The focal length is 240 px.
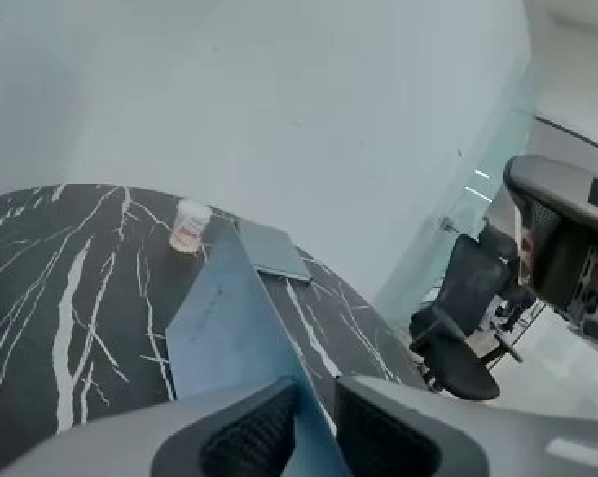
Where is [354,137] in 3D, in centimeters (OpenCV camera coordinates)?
(19.4, -36.8, 84.1)

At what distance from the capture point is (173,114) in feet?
1.746

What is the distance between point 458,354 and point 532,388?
6.300 feet

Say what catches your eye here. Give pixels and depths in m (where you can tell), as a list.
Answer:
- blue cover (220, 321)
- small bottle (189, 223): 0.391 m
- flat grey-blue book (266, 251): 0.535 m

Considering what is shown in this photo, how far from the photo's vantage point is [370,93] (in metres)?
0.768

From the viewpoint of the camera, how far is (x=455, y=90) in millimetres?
952

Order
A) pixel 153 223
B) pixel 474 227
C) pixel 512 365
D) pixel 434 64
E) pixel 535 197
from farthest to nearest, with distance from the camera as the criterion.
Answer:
pixel 512 365, pixel 474 227, pixel 434 64, pixel 153 223, pixel 535 197

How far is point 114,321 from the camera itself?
0.748 ft

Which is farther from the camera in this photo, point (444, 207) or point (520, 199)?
point (444, 207)

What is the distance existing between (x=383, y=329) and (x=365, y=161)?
26.98 inches

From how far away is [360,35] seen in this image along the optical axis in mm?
625

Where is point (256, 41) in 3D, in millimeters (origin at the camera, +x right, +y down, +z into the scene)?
(-112, -490, 524)

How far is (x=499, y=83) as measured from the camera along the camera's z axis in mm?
1098

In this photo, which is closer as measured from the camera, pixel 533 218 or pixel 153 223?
pixel 533 218

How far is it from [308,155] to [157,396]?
75.4 cm

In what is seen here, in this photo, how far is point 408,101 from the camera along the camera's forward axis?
865 millimetres

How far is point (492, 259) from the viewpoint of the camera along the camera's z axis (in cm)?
117.7

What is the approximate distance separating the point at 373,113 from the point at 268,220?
1.790 feet
